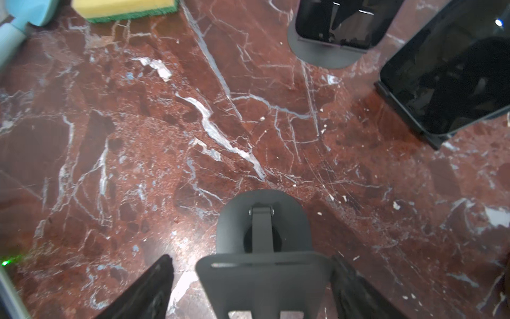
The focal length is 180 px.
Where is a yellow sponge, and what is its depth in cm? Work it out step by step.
Location: (96, 10)
Opposite edges: (76, 11), (175, 11)
Size in pixels = 175 − 76 = 99 px
Real size ≈ 11.1 cm
Distance from the camera = focal length × real size / size in pixels = 180 × 11.1 / 99 = 20.2 cm
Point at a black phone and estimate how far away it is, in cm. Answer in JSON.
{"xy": [353, 23], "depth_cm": 13.8}
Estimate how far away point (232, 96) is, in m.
0.19
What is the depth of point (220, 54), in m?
0.20
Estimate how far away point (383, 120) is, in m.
0.17
